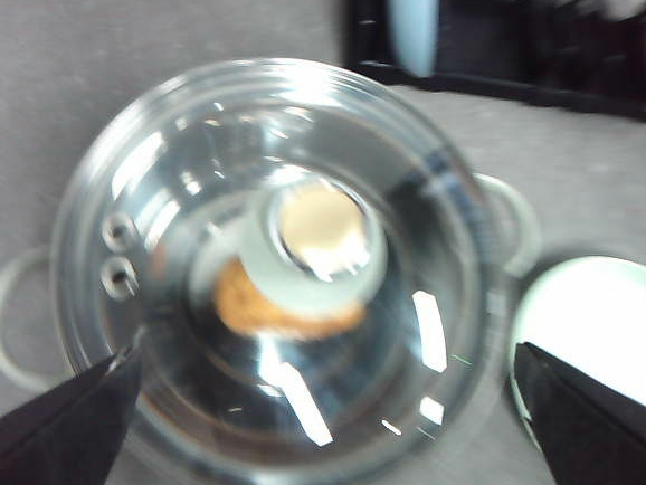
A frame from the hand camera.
the point at (615, 110) depth from viewpoint: 51 cm
the point at (506, 7) z distance from camera: 52 cm
greater camera distance (the point at (481, 334), the point at (600, 101)): the point at (600, 101)
the point at (6, 45) camera distance: 43 cm
the point at (310, 197) vs the point at (617, 200) farther: the point at (617, 200)
